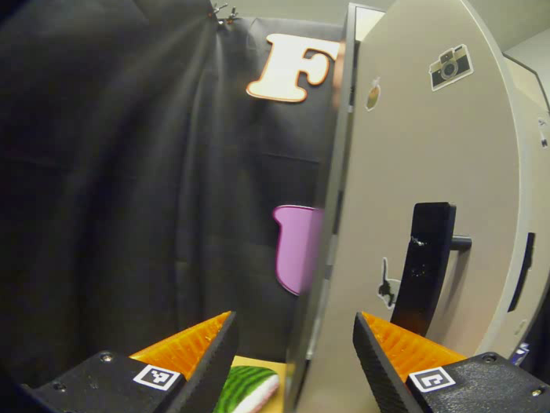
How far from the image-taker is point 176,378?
64 mm

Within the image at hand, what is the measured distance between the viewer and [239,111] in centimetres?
70.5

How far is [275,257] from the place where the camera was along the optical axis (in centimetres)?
71.7

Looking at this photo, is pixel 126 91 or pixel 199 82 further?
pixel 199 82

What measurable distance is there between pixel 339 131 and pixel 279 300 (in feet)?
1.880

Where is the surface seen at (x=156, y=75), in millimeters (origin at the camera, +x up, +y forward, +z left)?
(360, 490, 301)

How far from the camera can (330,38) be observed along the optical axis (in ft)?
2.231

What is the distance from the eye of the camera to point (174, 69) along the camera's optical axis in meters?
0.556

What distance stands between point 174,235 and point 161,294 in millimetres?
193

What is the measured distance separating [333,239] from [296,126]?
45.1cm

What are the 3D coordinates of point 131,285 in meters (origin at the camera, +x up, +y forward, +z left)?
(-0.211, 0.503, 0.348)

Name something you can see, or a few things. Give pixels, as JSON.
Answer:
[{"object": "black door handle", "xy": [426, 268]}]

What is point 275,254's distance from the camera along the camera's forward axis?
0.717m

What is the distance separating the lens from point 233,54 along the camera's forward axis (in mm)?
706

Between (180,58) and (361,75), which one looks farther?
(180,58)

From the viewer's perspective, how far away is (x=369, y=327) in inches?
4.53

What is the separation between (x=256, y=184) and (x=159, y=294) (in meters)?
0.448

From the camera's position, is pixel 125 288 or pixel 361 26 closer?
pixel 361 26
